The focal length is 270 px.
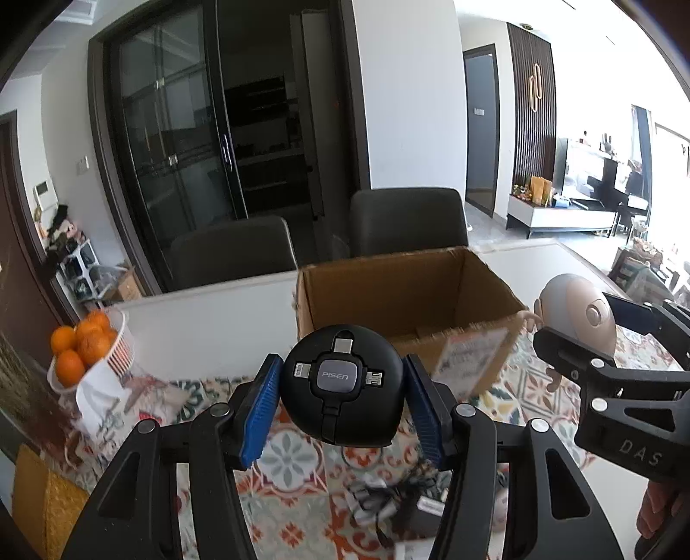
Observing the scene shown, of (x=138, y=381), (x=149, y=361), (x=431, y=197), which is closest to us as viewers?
(x=138, y=381)

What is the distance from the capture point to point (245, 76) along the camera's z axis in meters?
2.243

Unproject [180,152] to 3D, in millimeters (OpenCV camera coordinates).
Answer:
(-930, -813, 1163)

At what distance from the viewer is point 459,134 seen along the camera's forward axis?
1221mm

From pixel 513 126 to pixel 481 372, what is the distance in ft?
9.390

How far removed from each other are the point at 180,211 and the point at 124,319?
1.244 m

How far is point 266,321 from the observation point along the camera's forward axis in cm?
49.9

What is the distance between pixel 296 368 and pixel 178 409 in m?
0.356

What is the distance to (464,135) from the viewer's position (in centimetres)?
122.8

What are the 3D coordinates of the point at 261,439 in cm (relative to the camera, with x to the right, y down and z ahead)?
(-2.7, 4.9, 7.7)

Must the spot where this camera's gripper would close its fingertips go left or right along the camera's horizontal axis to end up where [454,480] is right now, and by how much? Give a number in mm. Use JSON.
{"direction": "right", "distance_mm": 28}

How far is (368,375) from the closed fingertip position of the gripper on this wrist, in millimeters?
32

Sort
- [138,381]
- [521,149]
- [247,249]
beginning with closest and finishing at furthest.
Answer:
[138,381], [247,249], [521,149]

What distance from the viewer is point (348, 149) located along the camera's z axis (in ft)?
4.453

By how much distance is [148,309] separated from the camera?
0.570 m

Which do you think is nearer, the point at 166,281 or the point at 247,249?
the point at 247,249

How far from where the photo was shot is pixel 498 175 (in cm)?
239.0

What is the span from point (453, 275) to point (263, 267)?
0.479 metres

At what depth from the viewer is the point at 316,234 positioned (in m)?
1.745

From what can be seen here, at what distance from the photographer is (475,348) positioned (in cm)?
23.8

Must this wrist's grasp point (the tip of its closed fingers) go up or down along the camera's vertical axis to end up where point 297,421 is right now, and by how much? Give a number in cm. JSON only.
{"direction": "down", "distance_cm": 1.9}

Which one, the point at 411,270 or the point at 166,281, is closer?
the point at 411,270

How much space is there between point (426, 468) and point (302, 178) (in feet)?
10.688

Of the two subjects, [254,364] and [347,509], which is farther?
[254,364]

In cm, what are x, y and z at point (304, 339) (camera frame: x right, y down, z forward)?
(-1.6, 2.0, 11.5)

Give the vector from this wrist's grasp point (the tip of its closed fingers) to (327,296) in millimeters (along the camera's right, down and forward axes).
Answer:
(-20, -30, 220)

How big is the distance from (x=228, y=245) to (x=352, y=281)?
1.504 feet
